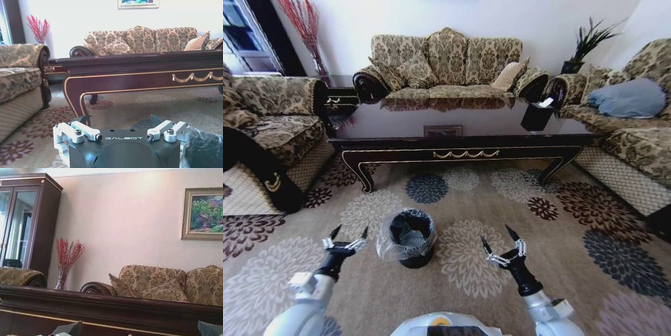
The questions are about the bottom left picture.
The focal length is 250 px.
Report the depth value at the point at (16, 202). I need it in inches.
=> Somewhere near 137.7 inches.
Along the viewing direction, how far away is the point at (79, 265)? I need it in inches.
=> Roughly 132.1 inches.
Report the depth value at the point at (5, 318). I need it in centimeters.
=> It's roughly 101.7 centimeters from the lens.
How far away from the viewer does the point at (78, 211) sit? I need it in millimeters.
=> Roughly 3583 millimeters.
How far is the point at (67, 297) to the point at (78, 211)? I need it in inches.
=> The distance is about 110.1 inches.
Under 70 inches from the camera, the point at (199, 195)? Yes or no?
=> no
